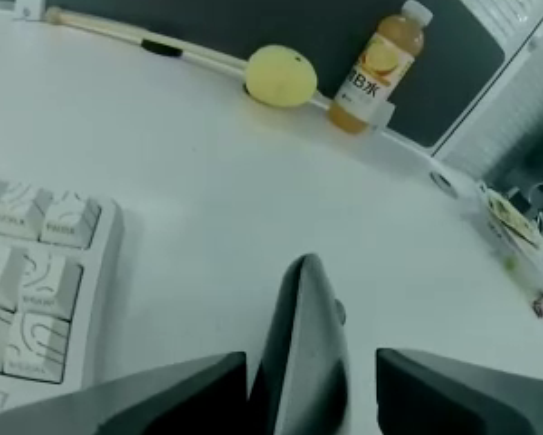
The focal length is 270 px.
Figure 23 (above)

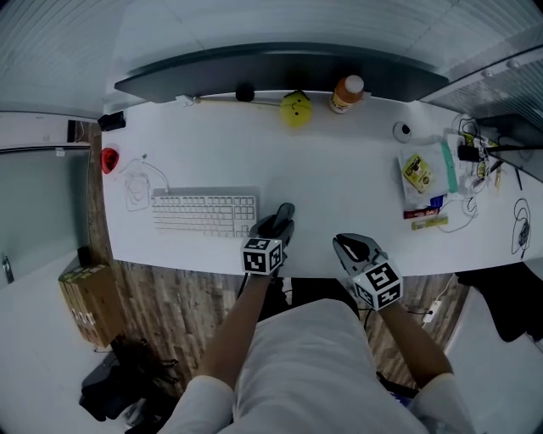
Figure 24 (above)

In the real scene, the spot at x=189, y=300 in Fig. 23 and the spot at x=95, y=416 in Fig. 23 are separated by 2.6 in, point to point.
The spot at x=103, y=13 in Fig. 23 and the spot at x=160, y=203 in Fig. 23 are 11.0 in apart.
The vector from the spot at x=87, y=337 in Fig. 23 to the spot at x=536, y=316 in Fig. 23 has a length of 16.9 in.
